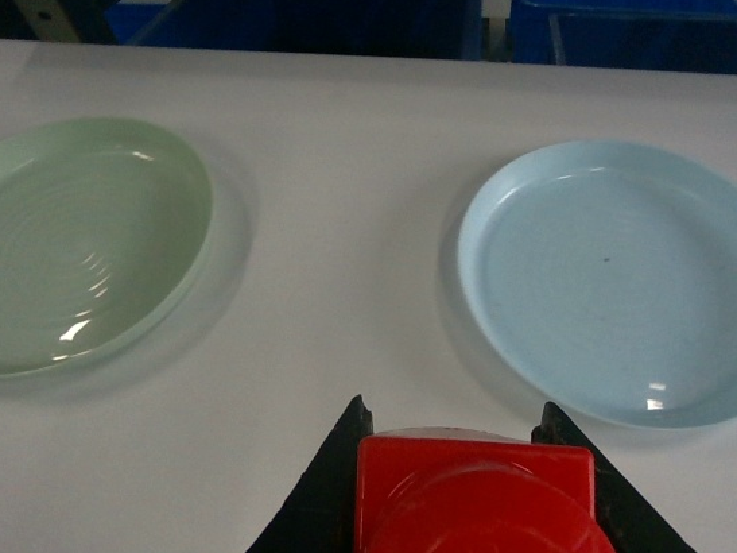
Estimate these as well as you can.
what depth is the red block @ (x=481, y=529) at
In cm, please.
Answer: 5.9cm.
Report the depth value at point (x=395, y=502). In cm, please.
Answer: 6.7cm.
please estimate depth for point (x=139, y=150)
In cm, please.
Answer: 36.5cm.
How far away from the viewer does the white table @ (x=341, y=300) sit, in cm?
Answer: 30.4cm.
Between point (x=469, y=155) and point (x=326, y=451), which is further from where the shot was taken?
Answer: Point (x=469, y=155).
